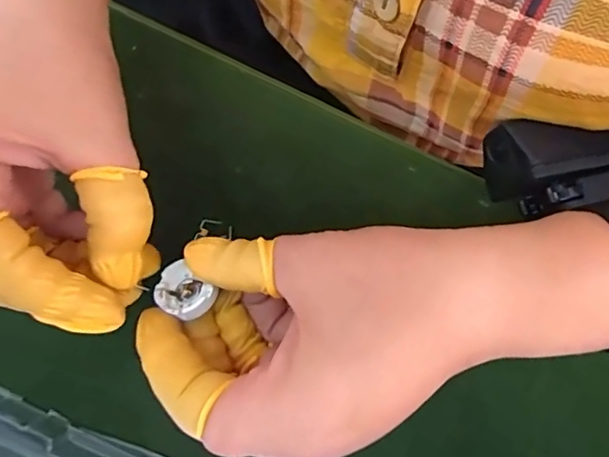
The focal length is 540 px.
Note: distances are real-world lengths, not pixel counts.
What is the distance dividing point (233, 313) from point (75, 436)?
94 mm

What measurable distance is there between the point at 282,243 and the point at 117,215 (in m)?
0.055

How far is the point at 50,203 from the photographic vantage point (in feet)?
0.730

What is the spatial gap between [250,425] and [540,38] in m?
0.151

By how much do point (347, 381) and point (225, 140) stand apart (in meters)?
0.145

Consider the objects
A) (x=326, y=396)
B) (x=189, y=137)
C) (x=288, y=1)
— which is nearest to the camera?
(x=326, y=396)

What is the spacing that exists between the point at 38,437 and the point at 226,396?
111mm

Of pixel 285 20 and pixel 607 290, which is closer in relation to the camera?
pixel 607 290

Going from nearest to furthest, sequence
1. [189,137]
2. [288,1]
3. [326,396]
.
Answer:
[326,396], [288,1], [189,137]

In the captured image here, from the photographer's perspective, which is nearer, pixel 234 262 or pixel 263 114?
pixel 234 262

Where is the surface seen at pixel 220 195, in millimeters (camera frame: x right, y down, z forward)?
(-38, -16, 256)

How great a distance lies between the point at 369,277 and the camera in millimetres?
166

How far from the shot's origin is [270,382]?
164 millimetres

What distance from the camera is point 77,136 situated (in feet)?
0.594

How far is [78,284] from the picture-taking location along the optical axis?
0.582 feet

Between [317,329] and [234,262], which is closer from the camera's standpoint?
[317,329]

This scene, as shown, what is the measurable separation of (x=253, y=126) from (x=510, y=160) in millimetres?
123

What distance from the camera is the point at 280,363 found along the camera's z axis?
0.167m

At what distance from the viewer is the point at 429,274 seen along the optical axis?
0.163m

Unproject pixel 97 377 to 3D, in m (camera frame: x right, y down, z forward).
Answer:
(-0.106, 0.077, 0.294)

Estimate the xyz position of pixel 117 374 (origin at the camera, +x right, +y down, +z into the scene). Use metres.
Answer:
(-0.097, 0.077, 0.298)

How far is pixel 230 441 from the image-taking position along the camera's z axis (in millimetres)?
167

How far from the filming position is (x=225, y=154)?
0.260 meters
